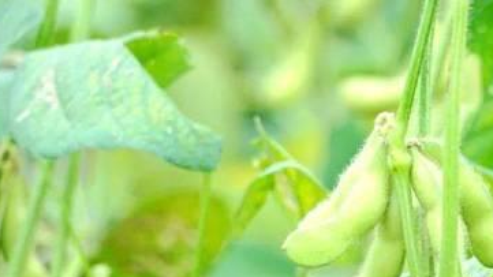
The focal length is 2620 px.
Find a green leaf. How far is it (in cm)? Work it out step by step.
Location: (103, 108)
Opposite edges: (15, 83), (220, 143)
Apparent size = sqrt((220 - 15)^2 + (143 - 83)^2) = 214 px
Actual size: about 6.9 cm
Depth = focal length * actual size / apparent size = 2620 * 6.9 / 214 = 84.5 cm
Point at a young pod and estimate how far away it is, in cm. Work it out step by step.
Location: (344, 208)
Opposite edges: (302, 265), (384, 122)
Apparent size = sqrt((384 - 302)^2 + (265 - 122)^2) = 165 px
Actual size: about 4.8 cm
Depth = focal length * actual size / apparent size = 2620 * 4.8 / 165 = 76.2 cm
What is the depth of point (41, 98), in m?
0.859
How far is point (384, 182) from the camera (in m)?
0.767
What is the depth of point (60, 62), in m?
0.873
